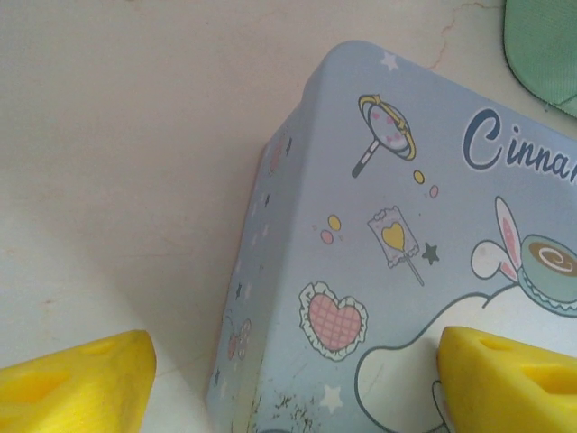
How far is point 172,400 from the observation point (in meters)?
0.135

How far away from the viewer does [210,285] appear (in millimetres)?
146

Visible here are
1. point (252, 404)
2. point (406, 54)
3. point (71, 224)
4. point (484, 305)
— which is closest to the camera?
point (252, 404)

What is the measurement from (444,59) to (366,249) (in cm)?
17.9

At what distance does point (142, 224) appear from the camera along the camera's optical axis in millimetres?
141

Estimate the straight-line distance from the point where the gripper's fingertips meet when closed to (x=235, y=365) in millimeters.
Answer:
21

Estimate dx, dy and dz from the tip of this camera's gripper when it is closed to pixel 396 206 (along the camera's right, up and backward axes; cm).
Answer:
(2.7, 3.8, -0.1)

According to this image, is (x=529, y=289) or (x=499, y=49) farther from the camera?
(x=499, y=49)

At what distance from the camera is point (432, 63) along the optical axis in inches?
8.28

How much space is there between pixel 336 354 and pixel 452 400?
3.1cm

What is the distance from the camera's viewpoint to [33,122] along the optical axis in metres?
0.134

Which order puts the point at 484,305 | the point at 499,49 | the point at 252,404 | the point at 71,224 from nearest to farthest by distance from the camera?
the point at 252,404 → the point at 484,305 → the point at 71,224 → the point at 499,49

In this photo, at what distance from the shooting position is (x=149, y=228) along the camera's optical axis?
14.2 centimetres

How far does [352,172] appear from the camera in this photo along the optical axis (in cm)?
9.3

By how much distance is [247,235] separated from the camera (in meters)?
0.140

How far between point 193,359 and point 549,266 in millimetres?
130

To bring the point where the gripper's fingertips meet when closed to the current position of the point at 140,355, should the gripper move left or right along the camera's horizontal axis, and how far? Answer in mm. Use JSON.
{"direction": "left", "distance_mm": 38}

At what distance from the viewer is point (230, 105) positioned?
16.2cm

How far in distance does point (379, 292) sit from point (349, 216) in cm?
2.1

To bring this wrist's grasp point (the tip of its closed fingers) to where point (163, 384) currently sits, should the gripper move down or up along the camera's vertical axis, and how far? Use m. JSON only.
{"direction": "down", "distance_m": 0.030}

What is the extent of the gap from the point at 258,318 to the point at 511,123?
3.92 inches

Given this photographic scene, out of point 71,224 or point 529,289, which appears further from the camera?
point 71,224

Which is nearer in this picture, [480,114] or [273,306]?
[273,306]

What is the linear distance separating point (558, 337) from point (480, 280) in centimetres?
3.4

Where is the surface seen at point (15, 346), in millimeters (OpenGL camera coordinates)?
(-94, -45, -121)

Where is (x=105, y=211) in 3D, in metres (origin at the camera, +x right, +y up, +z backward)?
(-0.072, 0.002, -0.137)

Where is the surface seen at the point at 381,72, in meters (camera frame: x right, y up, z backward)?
(0.026, 0.041, -0.100)
